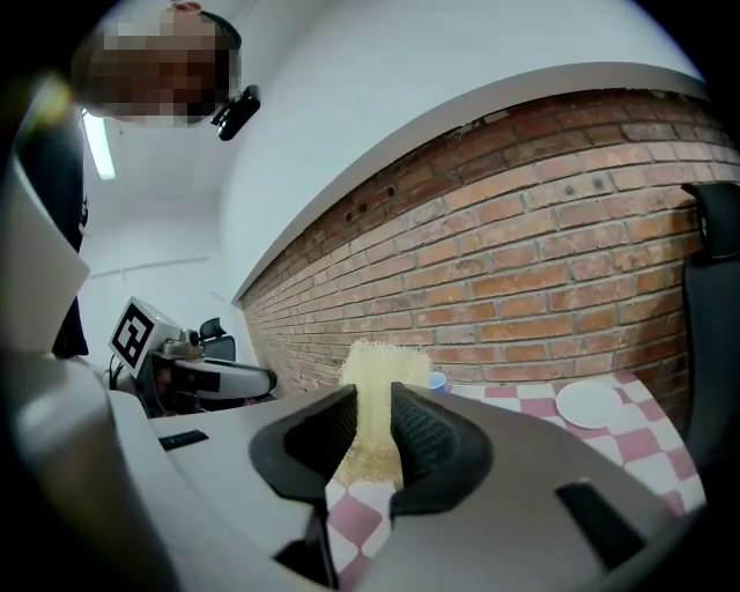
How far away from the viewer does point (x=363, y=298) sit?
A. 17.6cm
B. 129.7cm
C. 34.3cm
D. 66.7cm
D
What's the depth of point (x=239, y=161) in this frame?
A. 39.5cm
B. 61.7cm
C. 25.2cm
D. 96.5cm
D
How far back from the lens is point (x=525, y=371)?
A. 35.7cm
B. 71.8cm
A
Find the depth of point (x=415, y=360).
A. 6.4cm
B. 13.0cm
B
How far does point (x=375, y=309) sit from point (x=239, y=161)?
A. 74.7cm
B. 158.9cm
B
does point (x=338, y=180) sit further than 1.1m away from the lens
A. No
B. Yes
A
